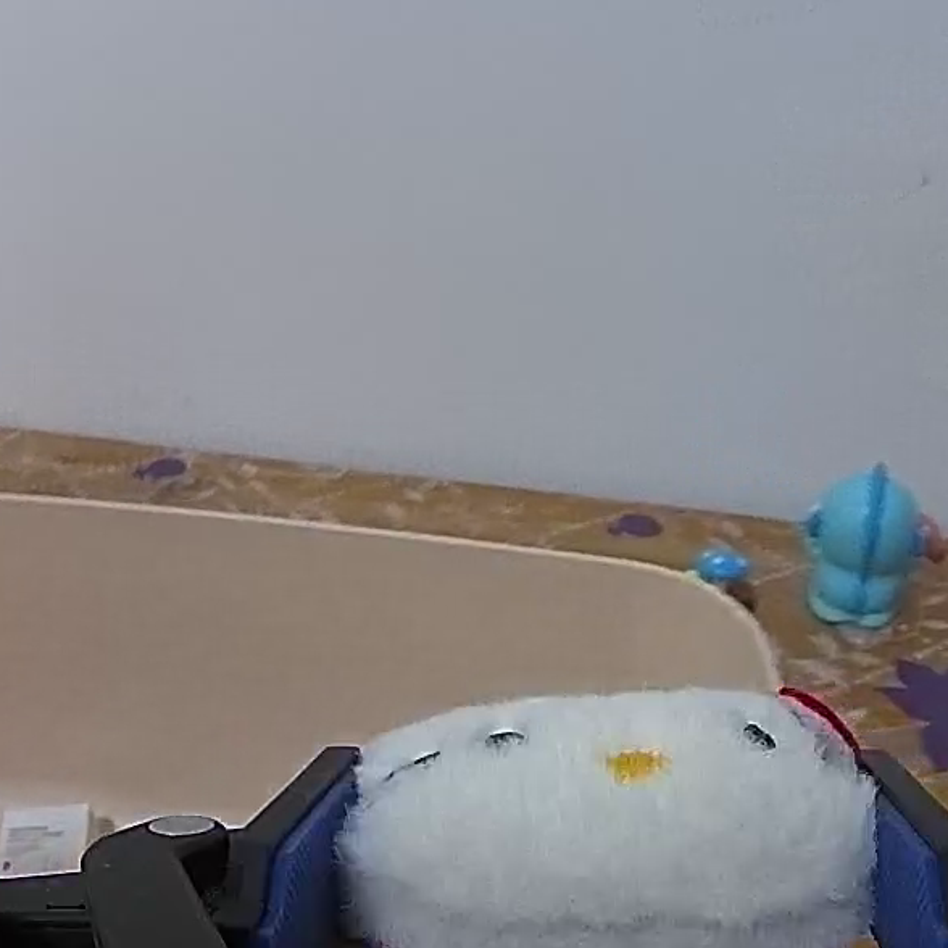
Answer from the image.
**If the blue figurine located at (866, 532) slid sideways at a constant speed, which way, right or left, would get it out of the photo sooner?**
right

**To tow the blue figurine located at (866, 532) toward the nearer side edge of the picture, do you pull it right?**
yes

